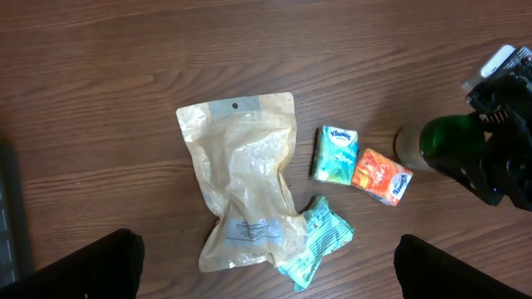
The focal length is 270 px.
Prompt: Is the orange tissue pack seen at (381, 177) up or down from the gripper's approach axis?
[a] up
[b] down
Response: b

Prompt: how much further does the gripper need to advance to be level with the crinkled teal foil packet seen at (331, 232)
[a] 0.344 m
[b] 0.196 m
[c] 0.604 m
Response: b

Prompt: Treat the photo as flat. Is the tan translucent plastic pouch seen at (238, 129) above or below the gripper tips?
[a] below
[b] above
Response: b

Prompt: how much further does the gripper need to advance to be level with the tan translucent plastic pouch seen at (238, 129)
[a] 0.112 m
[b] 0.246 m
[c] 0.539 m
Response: b

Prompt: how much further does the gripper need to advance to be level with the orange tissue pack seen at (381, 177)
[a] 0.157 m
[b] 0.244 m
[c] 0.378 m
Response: b

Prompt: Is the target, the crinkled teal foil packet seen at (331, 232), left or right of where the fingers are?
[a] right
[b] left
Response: a

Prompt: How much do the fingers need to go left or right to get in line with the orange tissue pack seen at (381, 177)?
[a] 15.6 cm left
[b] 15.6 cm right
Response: b

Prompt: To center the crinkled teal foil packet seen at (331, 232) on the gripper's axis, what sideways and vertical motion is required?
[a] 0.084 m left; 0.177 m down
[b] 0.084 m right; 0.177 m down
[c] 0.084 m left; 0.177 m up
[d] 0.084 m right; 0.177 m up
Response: b

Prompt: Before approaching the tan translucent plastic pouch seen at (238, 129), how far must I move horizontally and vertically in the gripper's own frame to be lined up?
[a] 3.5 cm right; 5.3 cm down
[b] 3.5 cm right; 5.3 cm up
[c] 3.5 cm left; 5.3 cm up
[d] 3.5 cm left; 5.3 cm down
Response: d

